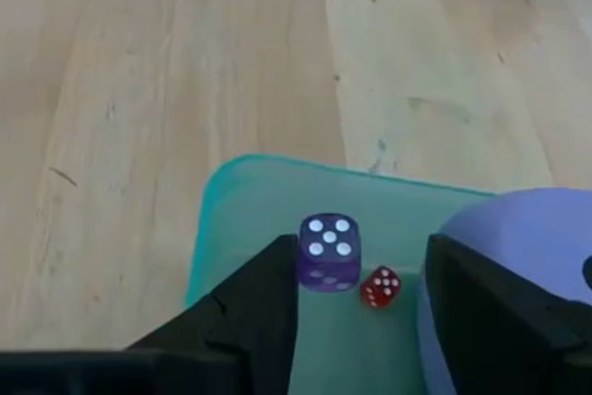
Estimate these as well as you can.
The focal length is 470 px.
If a cord tied at the lens exactly reached the small purple die at [328, 251], would it be too short for the small red die at [379, 286]? Answer: yes
A time-of-flight sensor at the camera times light round trips. Which gives the shorter round trip: the small red die at [379, 286] or the small purple die at [328, 251]? Answer: the small purple die
